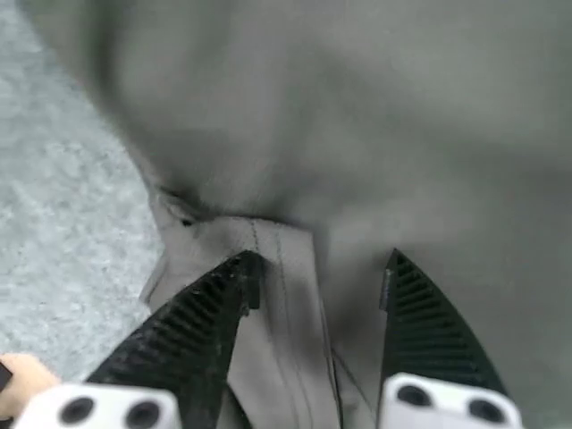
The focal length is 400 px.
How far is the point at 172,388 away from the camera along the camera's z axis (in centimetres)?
8.0

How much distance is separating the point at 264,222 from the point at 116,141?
53mm

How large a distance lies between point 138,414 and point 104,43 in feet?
0.300

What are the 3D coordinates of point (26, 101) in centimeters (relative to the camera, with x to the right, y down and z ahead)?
(-7.6, -3.2, 12.2)

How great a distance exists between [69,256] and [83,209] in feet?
0.071

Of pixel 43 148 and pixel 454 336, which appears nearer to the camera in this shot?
pixel 454 336

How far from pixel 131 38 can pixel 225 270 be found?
0.226 ft

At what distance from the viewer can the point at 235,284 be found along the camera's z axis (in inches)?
4.60

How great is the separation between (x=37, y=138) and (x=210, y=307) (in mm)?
78

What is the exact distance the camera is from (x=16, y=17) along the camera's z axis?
11.1cm

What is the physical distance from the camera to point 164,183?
0.133 m

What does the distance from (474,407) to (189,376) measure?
55 millimetres

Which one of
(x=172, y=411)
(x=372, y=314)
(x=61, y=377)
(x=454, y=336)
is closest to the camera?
(x=172, y=411)

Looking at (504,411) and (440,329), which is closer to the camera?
(504,411)

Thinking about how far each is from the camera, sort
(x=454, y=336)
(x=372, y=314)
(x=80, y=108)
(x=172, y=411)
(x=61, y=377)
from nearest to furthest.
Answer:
(x=172, y=411) < (x=454, y=336) < (x=80, y=108) < (x=372, y=314) < (x=61, y=377)

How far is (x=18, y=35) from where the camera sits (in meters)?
0.113

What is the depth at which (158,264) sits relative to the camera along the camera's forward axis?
0.146 m

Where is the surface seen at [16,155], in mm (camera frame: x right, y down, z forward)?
(-84, -17, 130)

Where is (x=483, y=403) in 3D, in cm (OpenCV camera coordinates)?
(3.7, 3.6, 7.5)

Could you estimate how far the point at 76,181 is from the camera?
134 millimetres

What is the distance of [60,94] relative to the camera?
12.1 cm

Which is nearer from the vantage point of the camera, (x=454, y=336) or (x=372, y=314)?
(x=454, y=336)

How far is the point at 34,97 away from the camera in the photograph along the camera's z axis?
0.400ft
